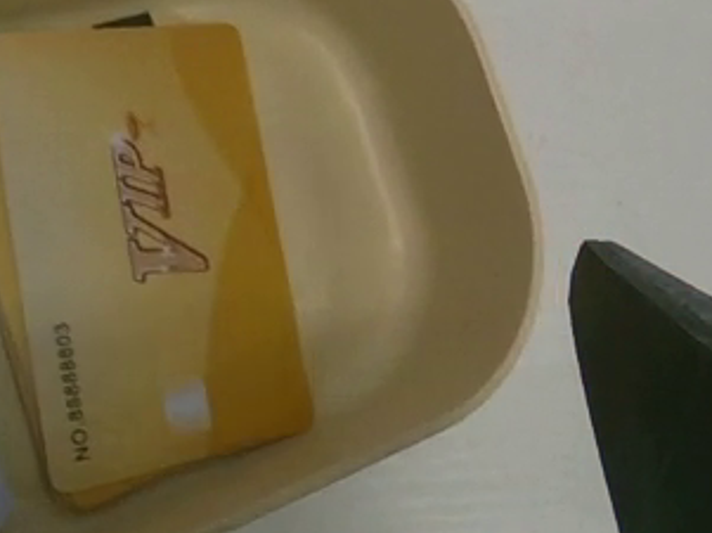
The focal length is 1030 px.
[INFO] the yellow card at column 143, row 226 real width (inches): 2
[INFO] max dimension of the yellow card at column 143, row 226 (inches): 3
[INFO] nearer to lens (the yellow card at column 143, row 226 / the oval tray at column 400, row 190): yellow card
